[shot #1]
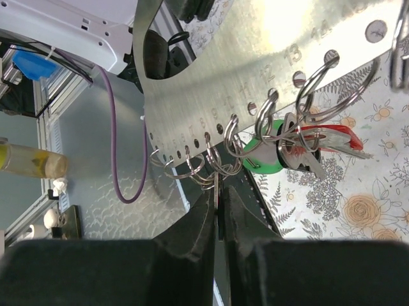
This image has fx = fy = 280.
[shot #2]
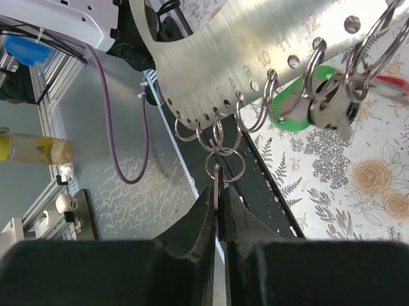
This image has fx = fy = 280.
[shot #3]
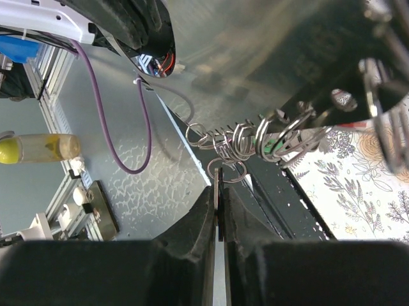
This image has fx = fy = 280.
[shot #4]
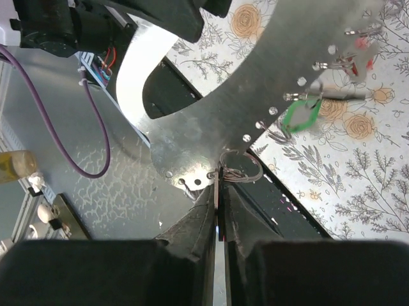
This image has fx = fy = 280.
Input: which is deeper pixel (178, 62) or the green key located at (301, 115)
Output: Pixel (178, 62), by depth.
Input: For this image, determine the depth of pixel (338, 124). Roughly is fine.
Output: About 303 mm.
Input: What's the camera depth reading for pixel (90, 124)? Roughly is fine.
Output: 561 mm, roughly.
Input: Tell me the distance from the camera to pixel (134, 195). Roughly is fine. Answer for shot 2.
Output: 573 mm from the camera.
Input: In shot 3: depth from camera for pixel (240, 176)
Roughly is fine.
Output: Depth: 420 mm.
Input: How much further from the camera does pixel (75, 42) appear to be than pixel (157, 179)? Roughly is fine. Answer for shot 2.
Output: Around 220 mm, I think.
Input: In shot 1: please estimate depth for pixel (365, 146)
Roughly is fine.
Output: Its depth is about 339 mm.
